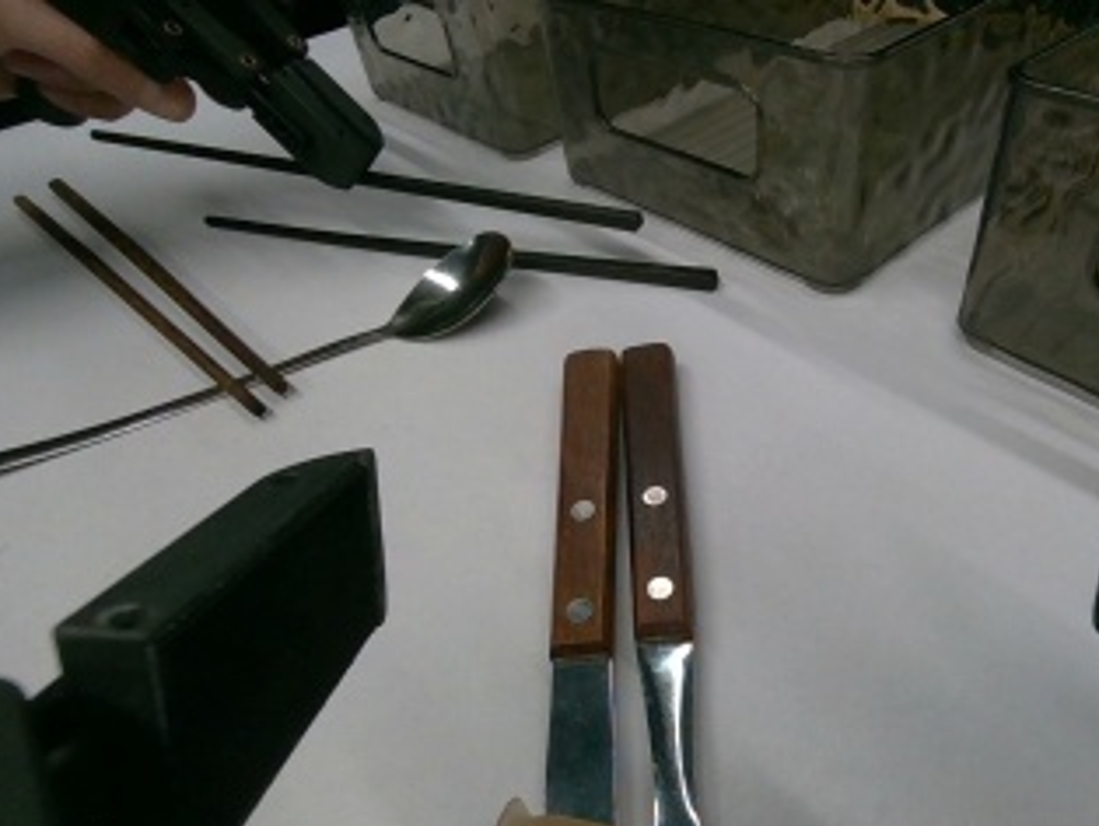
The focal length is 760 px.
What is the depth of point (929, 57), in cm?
22.1
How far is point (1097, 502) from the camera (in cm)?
18.2
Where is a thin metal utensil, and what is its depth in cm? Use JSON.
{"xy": [232, 386], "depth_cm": 24.5}
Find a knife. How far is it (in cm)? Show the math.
Location: (582, 628)
Endpoints: (553, 587), (612, 588)
Size in the image = √((612 - 553)² + (588 - 587)²) = 59 px
Real size ≈ 1.3 cm
Distance = focal length · real size / size in the image = 760 · 1.3 / 59 = 16.7 cm
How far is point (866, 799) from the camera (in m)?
0.14
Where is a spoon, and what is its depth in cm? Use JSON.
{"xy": [453, 292], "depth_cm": 25.4}
